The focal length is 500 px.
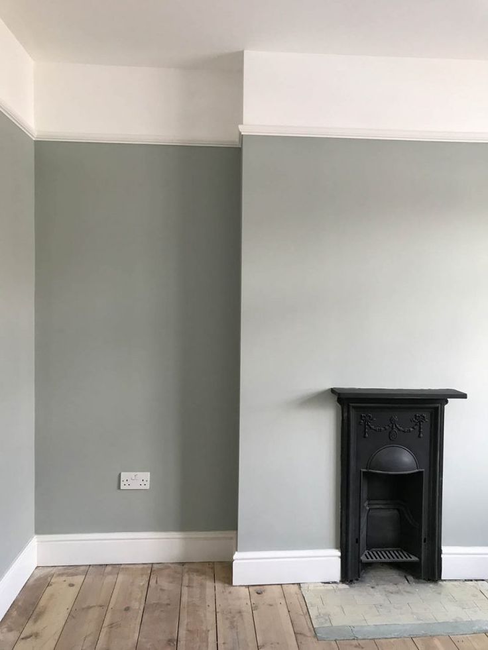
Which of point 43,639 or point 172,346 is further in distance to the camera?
point 172,346

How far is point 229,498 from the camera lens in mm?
2652

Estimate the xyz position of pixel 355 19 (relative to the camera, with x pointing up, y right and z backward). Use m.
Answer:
(1.31, 0.48, -2.13)

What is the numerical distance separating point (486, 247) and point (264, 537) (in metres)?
1.82

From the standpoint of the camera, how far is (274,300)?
2430 mm

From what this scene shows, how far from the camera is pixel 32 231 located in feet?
8.30

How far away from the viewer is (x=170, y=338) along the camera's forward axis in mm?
2623

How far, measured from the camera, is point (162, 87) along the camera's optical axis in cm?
259

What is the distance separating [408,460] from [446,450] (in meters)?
0.23

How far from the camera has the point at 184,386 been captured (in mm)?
2631

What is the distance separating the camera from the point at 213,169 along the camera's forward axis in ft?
8.59

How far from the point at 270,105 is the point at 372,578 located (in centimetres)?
239

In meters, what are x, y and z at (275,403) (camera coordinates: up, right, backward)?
(-0.39, 0.16, -2.45)

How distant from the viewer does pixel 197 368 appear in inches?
104

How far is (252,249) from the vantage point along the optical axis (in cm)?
241

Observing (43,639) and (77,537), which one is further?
(77,537)

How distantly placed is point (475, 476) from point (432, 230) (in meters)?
1.26

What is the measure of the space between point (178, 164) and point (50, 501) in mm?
1890

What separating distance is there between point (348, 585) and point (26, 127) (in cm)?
273

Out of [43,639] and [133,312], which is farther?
[133,312]

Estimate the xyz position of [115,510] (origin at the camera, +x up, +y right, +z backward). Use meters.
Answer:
(-0.98, -0.68, -2.61)
